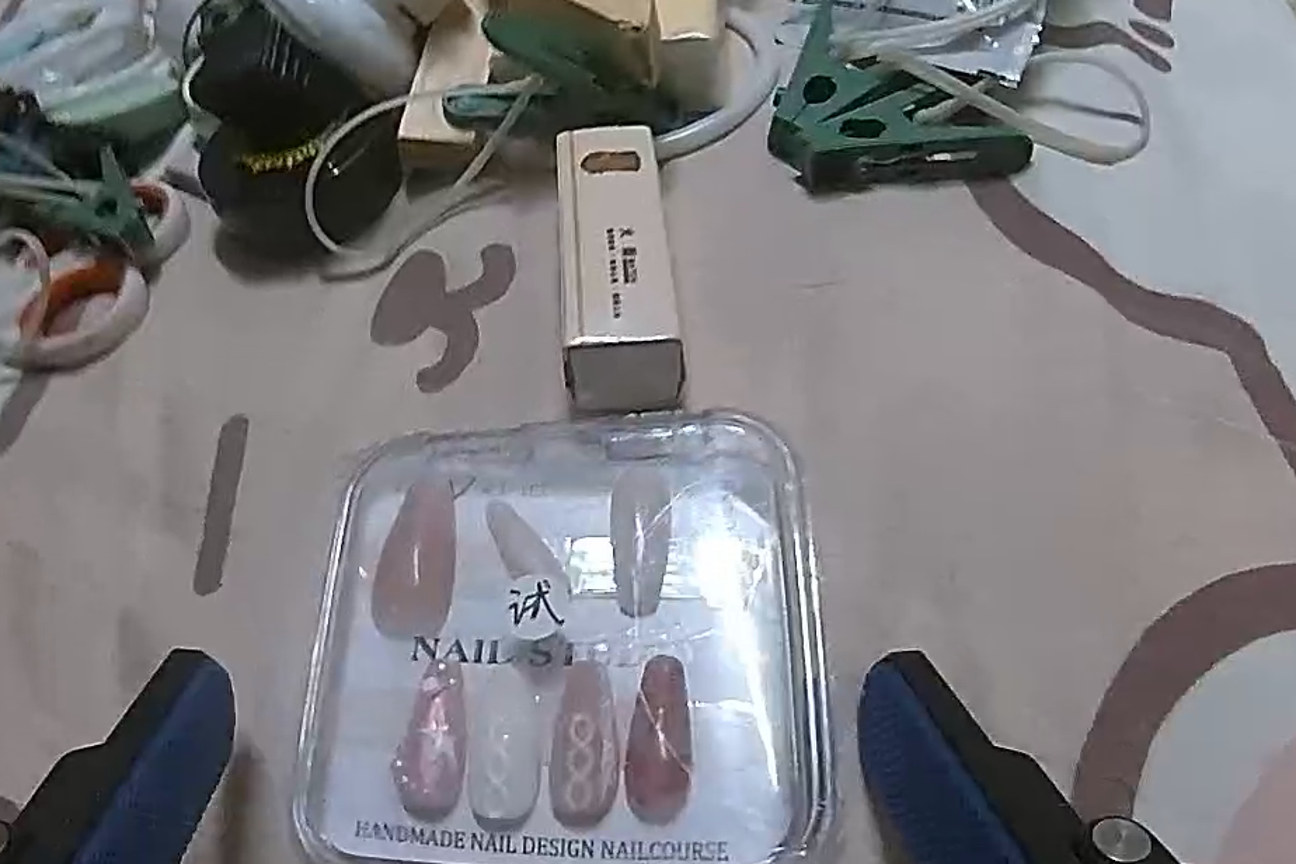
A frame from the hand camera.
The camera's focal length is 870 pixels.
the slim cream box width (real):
0.7 in
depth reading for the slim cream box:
5.6 in
